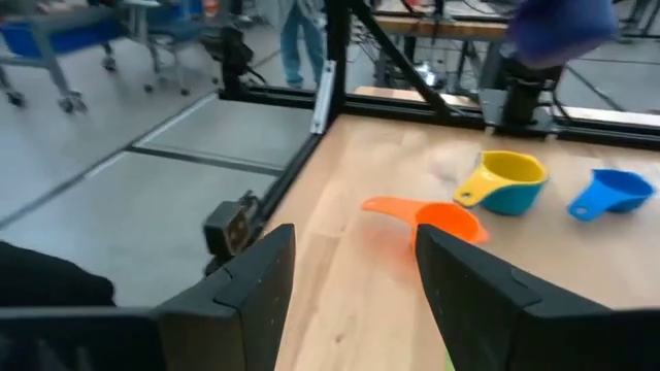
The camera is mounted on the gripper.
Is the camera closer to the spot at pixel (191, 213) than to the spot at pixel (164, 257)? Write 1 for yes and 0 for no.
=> 0
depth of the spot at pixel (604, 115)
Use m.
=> 0.72
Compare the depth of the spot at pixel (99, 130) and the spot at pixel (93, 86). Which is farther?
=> spot at pixel (93, 86)
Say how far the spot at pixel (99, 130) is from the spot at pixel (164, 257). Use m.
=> 1.57
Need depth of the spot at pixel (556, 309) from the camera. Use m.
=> 0.06
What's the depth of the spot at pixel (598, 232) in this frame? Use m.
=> 0.42
